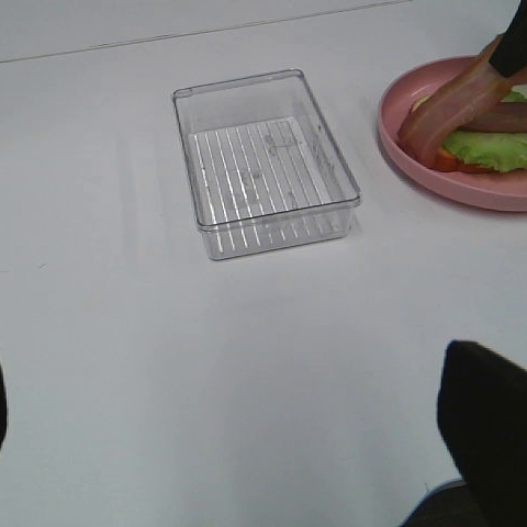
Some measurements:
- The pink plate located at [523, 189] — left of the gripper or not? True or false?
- False
